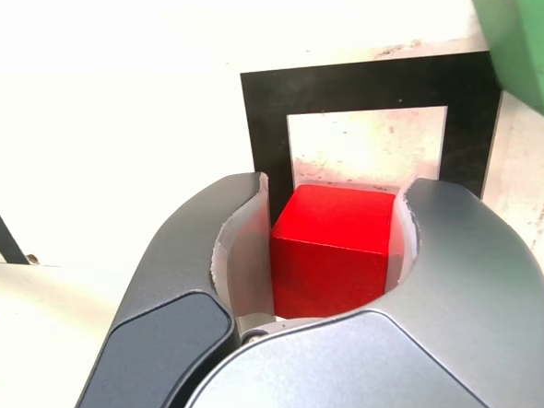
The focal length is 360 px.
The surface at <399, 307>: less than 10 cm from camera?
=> Yes
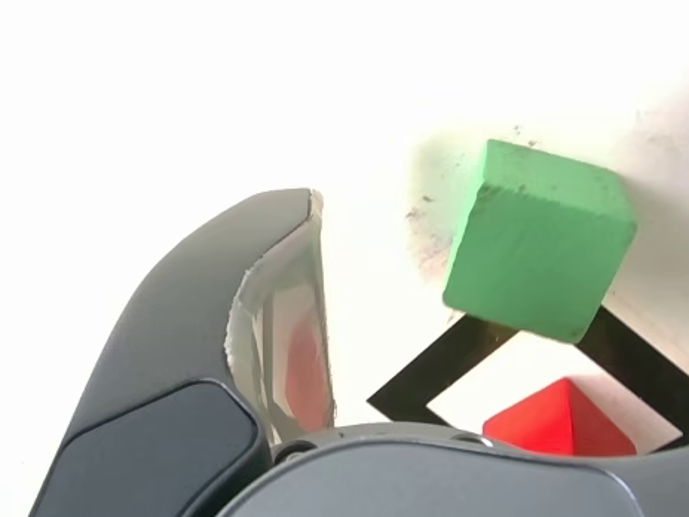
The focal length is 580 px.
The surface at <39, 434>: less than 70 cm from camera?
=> Yes
